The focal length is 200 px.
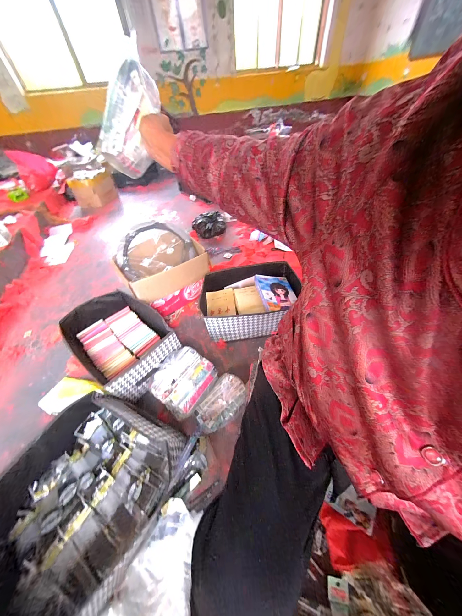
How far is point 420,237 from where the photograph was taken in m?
0.123

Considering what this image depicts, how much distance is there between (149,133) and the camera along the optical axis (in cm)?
37.0

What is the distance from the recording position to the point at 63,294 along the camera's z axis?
124.7cm

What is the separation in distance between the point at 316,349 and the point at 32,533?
0.843 metres

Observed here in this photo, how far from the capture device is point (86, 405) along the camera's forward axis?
62.1 cm

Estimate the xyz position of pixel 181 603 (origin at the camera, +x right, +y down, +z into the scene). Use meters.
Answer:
(-0.109, 0.657, 0.442)

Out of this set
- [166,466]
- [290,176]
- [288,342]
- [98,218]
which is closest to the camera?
[290,176]

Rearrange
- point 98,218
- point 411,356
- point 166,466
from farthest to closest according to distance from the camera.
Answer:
point 98,218 > point 166,466 > point 411,356

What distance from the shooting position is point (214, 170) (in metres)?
0.287

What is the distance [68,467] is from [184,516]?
381 millimetres

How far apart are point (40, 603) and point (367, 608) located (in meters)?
0.683

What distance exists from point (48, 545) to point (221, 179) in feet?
2.972

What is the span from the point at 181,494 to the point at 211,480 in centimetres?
8.7

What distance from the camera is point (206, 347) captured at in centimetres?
88.1

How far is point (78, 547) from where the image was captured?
496mm

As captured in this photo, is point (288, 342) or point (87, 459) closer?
point (288, 342)

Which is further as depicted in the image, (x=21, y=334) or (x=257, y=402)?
(x=21, y=334)

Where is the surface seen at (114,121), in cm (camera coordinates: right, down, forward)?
(-23.7, -37.9, 40.3)

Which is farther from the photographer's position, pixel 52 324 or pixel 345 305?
pixel 52 324

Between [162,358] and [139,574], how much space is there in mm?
521

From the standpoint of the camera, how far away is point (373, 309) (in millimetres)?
157

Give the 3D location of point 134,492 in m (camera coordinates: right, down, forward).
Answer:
(-0.256, 0.489, 0.528)

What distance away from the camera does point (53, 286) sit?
1.294 meters
